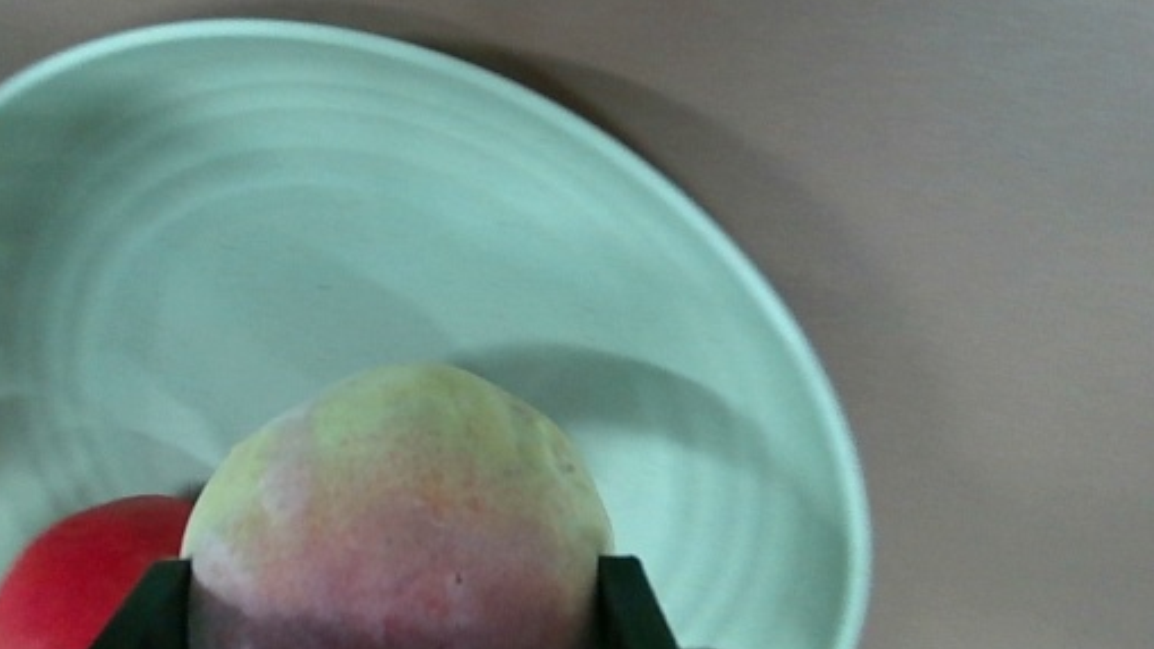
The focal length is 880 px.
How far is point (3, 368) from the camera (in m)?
0.22
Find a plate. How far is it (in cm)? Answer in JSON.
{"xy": [193, 223], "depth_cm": 19.3}
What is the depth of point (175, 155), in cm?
18.5
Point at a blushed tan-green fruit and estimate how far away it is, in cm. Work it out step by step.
Location: (395, 543)
Edges: (193, 590), (595, 590)
Apparent size = 595 − 193 = 402 px
Actual size ≈ 6.4 cm
Distance = focal length × actual size ÷ apparent size = 880 × 6.4 ÷ 402 = 14.0 cm
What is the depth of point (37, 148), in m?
0.19
